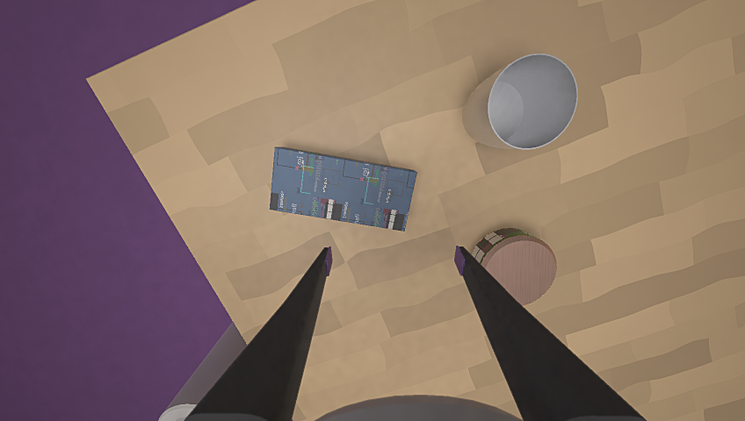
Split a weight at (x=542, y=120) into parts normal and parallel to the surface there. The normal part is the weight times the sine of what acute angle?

3 degrees

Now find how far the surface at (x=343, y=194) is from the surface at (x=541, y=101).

20.6 cm

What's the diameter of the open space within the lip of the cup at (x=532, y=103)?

6.8 cm

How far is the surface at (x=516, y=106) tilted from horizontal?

0 degrees

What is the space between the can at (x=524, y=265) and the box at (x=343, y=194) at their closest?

9.0 cm

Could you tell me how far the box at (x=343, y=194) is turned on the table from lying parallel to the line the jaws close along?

11 degrees

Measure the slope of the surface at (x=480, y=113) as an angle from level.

89 degrees

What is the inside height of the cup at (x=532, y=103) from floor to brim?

6.5 cm

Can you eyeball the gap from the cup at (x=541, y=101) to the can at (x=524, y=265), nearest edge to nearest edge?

9.3 cm

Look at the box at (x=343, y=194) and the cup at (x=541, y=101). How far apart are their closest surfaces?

6.4 cm

